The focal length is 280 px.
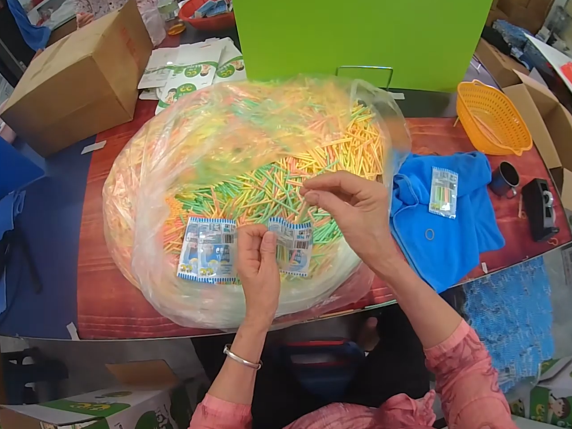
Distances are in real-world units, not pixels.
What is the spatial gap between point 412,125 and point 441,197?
21.1cm

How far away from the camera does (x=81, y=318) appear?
46.3 cm

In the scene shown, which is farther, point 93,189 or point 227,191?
point 93,189

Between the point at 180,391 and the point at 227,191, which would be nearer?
the point at 227,191

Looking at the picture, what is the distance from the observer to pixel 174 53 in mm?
670

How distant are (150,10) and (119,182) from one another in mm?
672

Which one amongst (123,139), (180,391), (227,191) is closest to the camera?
(227,191)

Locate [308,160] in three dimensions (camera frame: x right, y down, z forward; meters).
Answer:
(0.044, -0.106, 0.536)

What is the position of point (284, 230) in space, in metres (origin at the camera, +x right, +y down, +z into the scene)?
(-0.002, 0.021, 0.374)

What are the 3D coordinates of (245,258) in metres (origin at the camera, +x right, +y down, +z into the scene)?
(-0.054, 0.058, 0.365)

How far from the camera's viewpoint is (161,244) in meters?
0.430

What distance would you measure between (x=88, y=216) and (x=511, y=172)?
102.5 cm

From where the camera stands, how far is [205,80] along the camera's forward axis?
0.651 metres

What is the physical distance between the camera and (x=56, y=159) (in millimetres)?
618

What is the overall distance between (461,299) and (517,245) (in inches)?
7.69

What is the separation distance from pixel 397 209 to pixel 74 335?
754 millimetres

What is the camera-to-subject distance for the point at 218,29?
71.1 centimetres

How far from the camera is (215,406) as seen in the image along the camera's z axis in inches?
12.02

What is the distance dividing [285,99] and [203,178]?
243mm

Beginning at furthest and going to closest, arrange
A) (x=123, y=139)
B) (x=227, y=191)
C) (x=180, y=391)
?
(x=123, y=139), (x=180, y=391), (x=227, y=191)

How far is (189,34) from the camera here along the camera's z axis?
0.784 metres

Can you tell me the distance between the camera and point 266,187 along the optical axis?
525 mm
